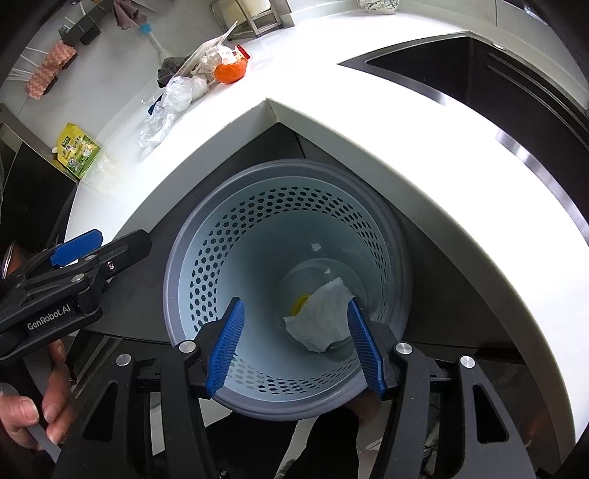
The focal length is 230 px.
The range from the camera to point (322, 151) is 0.237 meters.
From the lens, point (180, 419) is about 0.043 meters away.
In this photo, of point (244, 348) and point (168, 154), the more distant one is point (244, 348).
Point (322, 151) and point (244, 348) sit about 0.280 meters from each other.
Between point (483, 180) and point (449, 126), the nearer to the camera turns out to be point (483, 180).
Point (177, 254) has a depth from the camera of 0.251 meters.
